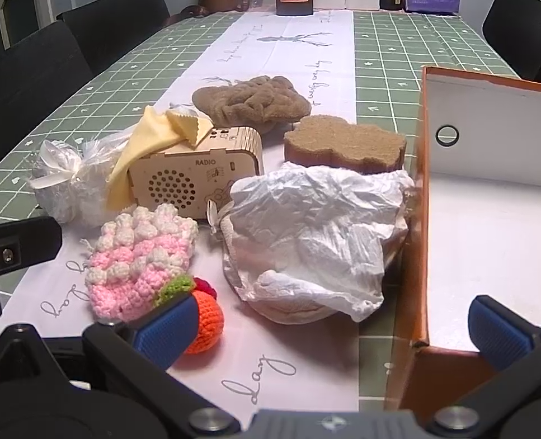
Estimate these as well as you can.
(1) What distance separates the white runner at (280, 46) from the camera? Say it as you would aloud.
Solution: seventy-eight centimetres
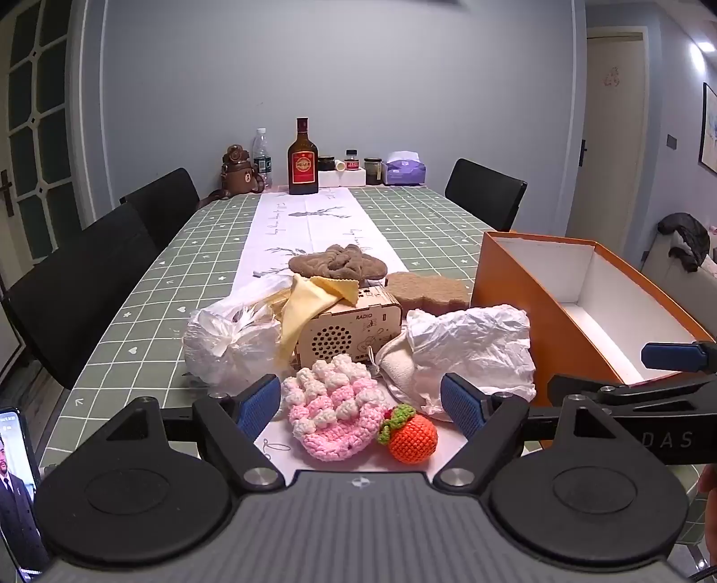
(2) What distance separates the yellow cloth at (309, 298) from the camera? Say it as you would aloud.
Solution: thirty-three centimetres
